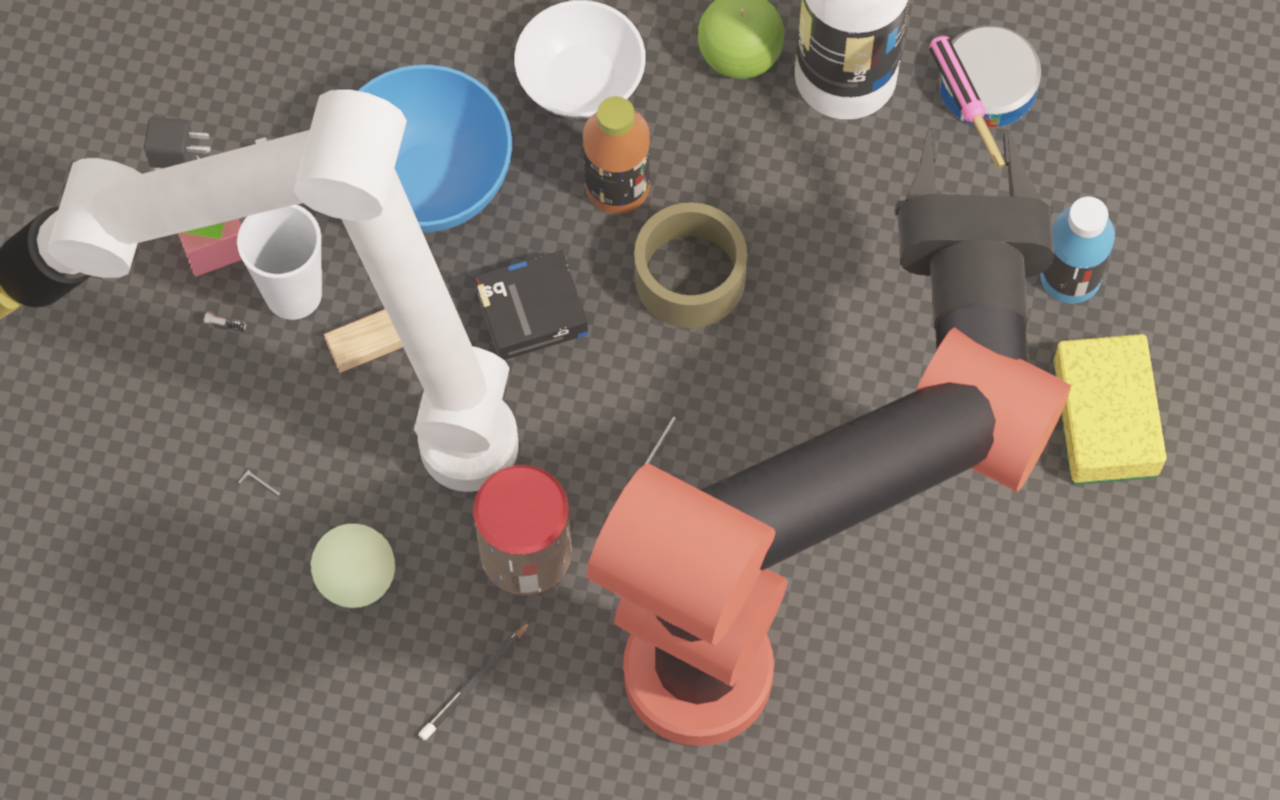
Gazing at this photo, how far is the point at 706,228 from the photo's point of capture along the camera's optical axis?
2.646 m

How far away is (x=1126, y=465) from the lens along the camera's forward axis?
2.548 meters

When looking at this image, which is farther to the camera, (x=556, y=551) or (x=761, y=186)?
(x=761, y=186)

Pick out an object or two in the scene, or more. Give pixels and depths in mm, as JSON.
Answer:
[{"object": "screwdriver", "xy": [964, 92], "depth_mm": 2488}]

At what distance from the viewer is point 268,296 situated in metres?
2.595

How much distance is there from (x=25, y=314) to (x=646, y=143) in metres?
0.541

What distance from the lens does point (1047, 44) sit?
273.3 centimetres

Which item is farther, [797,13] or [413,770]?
[797,13]

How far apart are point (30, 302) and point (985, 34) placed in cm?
84.7

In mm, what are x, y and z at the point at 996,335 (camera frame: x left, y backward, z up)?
(-267, -2367, 48)

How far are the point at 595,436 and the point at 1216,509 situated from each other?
0.511 meters

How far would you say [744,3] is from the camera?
267.4 cm

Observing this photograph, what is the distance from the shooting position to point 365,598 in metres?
2.505

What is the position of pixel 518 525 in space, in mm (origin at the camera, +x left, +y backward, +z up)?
(95, -2454, -98)

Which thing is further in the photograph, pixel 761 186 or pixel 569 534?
pixel 761 186

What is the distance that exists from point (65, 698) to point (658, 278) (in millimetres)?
599

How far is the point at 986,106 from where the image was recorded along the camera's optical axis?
267.2 cm

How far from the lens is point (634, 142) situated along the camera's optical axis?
2.581 metres
